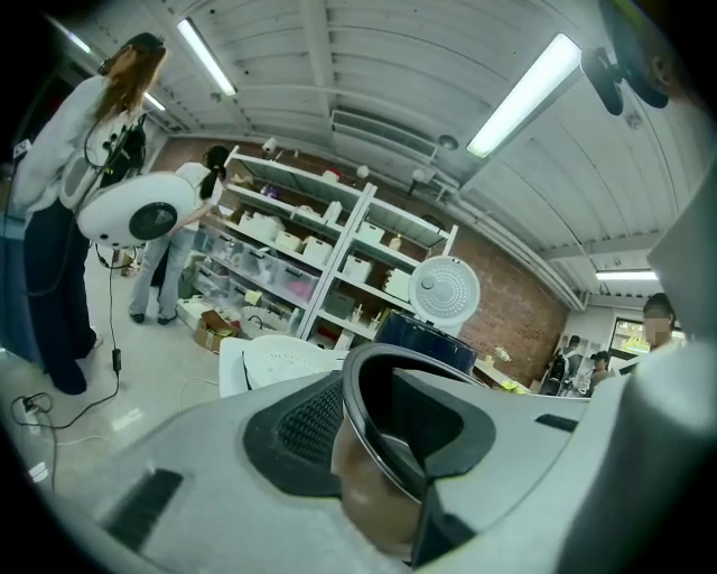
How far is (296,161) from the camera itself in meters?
2.112

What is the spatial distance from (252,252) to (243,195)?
0.899 meters

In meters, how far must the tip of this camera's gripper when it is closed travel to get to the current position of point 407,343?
0.273

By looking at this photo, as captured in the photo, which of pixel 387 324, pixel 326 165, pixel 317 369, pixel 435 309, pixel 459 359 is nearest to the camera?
pixel 459 359

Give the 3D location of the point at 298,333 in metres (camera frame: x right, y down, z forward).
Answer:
(-0.620, 0.442, 1.548)

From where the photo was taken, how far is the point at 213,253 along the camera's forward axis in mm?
1481

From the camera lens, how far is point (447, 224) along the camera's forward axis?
217.6 centimetres

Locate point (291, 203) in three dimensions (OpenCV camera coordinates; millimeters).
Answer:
(-987, -1175, 2114)

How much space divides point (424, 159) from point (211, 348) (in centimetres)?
269.2

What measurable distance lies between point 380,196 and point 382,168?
0.374 meters

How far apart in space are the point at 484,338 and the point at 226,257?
3542 mm

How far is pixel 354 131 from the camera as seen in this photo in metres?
1.511

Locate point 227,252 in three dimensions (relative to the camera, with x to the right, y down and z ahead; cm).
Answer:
(-141.4, -36.8, 148.6)

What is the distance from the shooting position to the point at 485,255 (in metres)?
2.182

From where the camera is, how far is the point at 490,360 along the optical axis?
1.632 m

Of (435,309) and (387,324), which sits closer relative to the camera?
(387,324)

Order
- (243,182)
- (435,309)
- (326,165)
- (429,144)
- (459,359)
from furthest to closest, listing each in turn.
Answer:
(326,165), (243,182), (429,144), (435,309), (459,359)

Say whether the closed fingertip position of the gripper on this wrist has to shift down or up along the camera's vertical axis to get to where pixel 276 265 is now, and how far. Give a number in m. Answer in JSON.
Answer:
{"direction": "up", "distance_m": 0.270}

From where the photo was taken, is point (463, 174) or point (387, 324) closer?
point (387, 324)

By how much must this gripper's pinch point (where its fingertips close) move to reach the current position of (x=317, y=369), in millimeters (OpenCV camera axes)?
(-118, 145, 271)

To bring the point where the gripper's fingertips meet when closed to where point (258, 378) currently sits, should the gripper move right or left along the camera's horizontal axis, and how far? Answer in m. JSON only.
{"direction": "left", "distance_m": 0.199}

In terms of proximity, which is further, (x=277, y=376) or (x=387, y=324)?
(x=387, y=324)

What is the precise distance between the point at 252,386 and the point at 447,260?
2.239ft

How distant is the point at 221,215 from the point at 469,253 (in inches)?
127.16

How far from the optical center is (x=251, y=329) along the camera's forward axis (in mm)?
1109

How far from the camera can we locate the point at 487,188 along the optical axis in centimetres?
170.7

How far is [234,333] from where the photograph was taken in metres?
1.237
